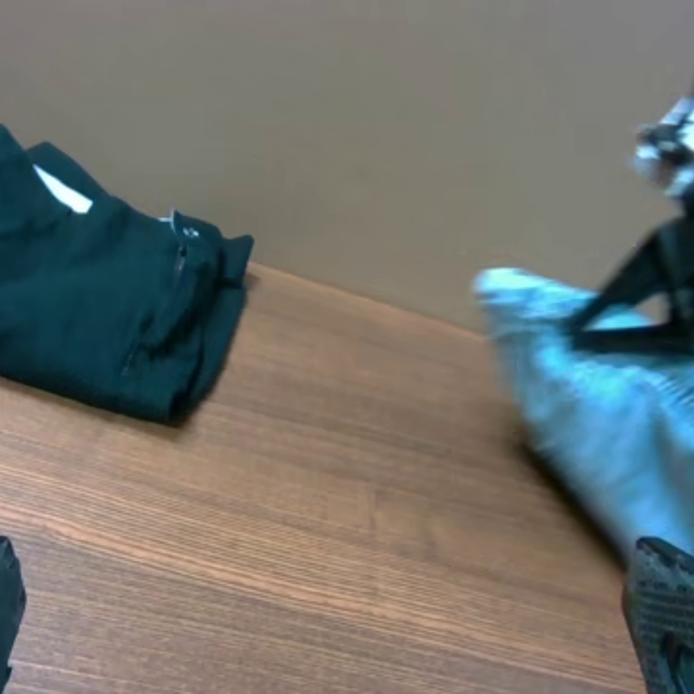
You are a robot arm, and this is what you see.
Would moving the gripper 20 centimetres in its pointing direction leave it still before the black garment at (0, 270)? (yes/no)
Yes
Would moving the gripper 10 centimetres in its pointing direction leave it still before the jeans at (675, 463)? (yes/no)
Yes
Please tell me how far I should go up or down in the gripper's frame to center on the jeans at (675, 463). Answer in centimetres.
13.5 centimetres down
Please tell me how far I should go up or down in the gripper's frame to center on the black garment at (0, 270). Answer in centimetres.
6.7 centimetres down
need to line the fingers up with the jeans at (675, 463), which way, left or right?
Right
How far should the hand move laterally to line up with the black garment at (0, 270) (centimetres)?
22.5 centimetres left
